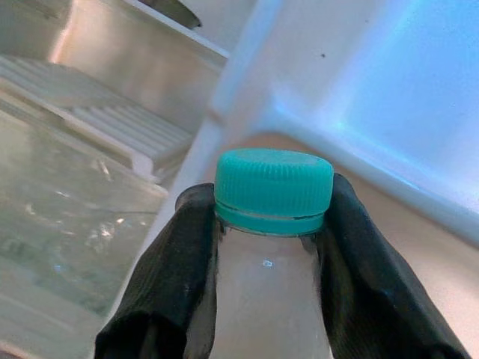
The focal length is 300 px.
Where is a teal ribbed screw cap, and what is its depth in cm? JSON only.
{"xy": [272, 191], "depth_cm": 6.8}
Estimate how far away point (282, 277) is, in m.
0.079
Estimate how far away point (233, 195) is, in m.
0.072
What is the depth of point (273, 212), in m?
0.069
